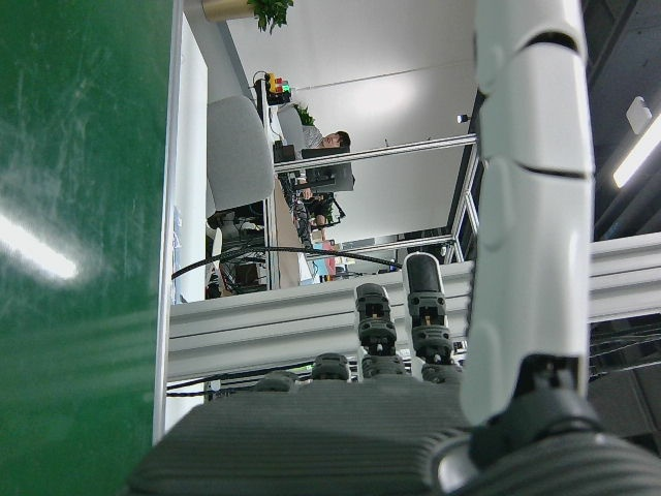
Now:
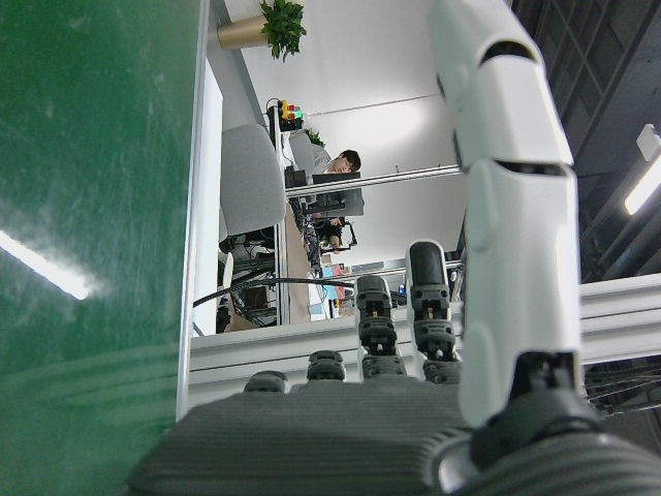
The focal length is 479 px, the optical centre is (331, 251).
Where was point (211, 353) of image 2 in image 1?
[195, 320]
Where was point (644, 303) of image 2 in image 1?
[631, 263]
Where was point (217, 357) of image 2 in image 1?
[202, 323]
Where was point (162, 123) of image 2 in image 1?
[137, 75]
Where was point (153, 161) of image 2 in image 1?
[127, 114]
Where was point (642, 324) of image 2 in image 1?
[629, 285]
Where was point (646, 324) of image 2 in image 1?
[632, 285]
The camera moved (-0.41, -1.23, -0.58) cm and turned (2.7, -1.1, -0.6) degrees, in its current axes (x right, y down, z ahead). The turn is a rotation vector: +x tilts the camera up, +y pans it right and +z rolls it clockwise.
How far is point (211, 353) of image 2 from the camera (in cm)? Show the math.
In image 1: (195, 320)
Lens distortion: small
With the camera's turn undone = (195, 320) rotated by (-2.7, 1.1, 0.6) degrees = (203, 341)
Shift in y = 341 - 353 = -12 px
Pixels from centre = 341 - 251 = 90 px
Depth = (focal length * move down - pixels from centre * move ahead) / shift = (479 * (-1.23) - 90 * (-0.58)) / (-12) = (-589.17 - (-52.2)) / (-12) = -536.97 / (-12) = 44.7 cm
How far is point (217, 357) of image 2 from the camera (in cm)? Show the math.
In image 1: (202, 323)
Lens distortion: small
With the camera's turn undone = (202, 323) rotated by (-2.7, 1.1, 0.6) degrees = (210, 345)
Shift in y = 345 - 357 = -12 px
Pixels from centre = 345 - 251 = 94 px
Depth = (focal length * move down - pixels from centre * move ahead) / shift = (479 * (-1.23) - 94 * (-0.58)) / (-12) = (-589.17 - (-54.52)) / (-12) = -534.65 / (-12) = 44.6 cm
